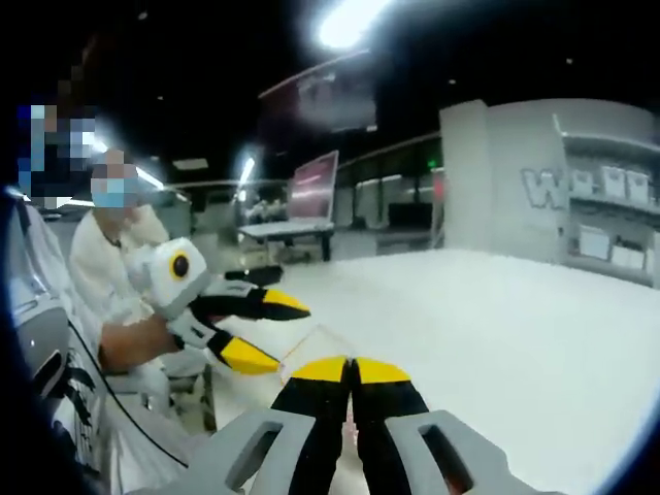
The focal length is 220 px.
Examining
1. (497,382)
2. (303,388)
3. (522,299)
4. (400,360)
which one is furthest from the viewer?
(522,299)

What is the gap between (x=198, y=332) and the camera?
0.16m

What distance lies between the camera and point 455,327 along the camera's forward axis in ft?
0.97

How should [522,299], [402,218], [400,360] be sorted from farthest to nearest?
[402,218] > [522,299] > [400,360]

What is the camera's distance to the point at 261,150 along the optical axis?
0.84 metres

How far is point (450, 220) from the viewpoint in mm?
2871

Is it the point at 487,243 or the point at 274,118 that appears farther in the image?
the point at 487,243

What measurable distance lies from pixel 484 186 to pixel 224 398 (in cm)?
316.2

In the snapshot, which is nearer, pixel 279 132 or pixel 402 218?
pixel 279 132

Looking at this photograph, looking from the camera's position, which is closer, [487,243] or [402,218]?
[487,243]

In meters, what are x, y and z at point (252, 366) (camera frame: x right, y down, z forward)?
(-0.073, 0.089, 0.149)

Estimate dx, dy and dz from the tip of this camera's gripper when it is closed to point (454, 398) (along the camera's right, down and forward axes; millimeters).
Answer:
(93, 79, 26)

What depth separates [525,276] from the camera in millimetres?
539

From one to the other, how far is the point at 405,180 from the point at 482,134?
171.0 centimetres

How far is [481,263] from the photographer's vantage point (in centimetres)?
77.2

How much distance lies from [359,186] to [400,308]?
179.75 inches

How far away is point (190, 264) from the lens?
0.605 ft

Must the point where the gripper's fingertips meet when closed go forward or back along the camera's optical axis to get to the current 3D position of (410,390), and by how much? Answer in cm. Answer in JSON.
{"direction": "back", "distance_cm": 5.5}

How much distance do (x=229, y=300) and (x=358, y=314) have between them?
0.22 m

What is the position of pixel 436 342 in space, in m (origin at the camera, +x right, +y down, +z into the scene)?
(0.125, 0.117, 0.258)

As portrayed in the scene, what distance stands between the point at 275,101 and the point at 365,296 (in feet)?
2.88

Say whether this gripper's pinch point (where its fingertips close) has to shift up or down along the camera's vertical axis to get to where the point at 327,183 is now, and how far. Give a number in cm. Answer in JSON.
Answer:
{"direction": "up", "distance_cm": 30.0}

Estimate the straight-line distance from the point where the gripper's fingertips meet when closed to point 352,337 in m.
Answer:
0.17

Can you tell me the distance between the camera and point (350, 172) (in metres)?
4.79

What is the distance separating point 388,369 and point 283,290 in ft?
1.38

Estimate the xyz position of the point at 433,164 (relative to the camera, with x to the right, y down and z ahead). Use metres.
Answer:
(1.513, -1.532, 3.240)

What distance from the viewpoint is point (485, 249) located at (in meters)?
2.46
